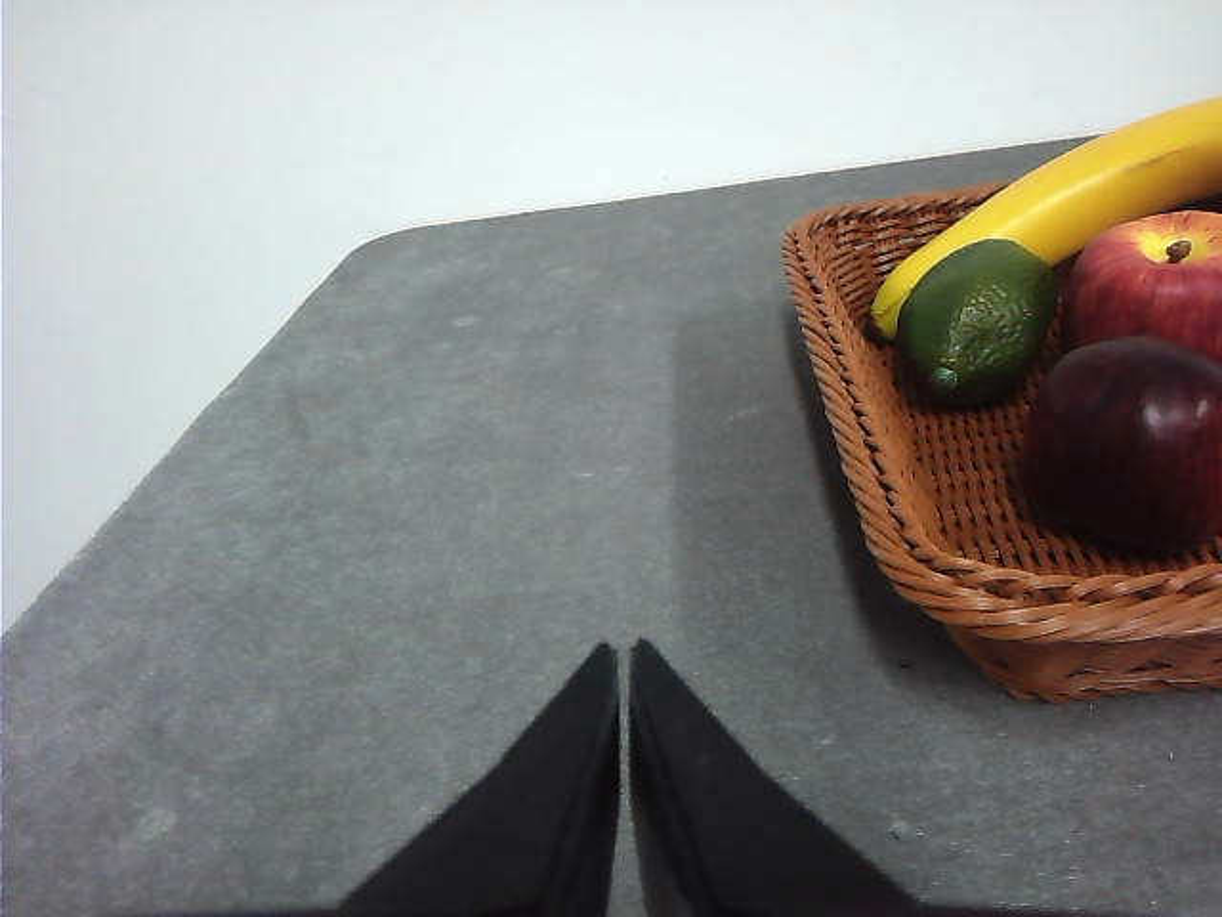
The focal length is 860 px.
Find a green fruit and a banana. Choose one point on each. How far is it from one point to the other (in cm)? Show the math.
Green fruit: at (978, 314), depth ≈ 32.9 cm
Banana: at (1156, 163), depth ≈ 36.0 cm
Gap in the image plane ≈ 11.0 cm
Depth gap = 36.0 - 32.9 = 3.1 cm
Total distance = √(gap in the image plane² + depth gap²) = √(11.0² + 3.1²) = 11.4 cm
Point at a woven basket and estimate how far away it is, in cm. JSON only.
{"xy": [1062, 616], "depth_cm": 19.6}
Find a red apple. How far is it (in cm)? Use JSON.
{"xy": [1148, 276], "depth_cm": 29.7}
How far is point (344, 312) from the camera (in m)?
0.618
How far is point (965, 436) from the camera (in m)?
0.340
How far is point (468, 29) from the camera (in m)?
0.651
